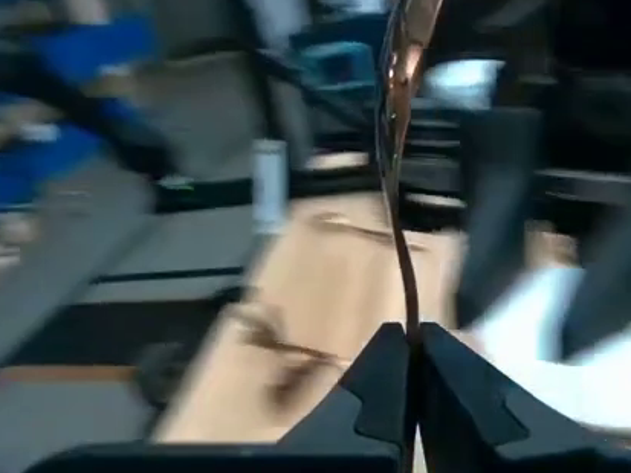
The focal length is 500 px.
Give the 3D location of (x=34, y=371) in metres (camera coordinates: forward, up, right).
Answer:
(2.096, -0.553, -1.137)

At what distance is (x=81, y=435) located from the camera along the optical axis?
5.579ft

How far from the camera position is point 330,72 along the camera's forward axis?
275.2 cm

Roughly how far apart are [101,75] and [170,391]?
4.057 m

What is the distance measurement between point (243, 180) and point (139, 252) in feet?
7.030

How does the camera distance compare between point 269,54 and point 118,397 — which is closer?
point 269,54

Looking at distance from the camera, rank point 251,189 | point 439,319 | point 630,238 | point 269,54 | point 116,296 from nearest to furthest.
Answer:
1. point 630,238
2. point 439,319
3. point 269,54
4. point 251,189
5. point 116,296

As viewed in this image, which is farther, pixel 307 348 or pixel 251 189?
pixel 251 189

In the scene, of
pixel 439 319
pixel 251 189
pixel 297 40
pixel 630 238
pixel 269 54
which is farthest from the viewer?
pixel 297 40

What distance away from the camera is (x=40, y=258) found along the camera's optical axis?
310.6 cm

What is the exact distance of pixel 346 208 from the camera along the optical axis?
76.7 cm

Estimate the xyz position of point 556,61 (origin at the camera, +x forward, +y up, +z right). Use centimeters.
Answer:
(16.6, 6.1, 8.4)

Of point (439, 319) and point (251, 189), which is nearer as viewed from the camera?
point (439, 319)

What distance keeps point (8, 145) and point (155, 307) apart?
183.8 centimetres

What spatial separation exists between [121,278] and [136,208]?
95.1 cm

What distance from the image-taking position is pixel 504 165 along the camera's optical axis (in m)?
0.147

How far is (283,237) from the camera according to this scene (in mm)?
738

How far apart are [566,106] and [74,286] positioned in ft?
9.404

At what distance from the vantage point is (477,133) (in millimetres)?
160

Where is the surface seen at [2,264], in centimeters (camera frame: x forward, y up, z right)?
(315.1, -17.5, -187.9)

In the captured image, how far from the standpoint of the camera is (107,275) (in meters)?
2.696

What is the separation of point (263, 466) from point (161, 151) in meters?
0.889

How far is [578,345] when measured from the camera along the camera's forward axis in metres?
0.107
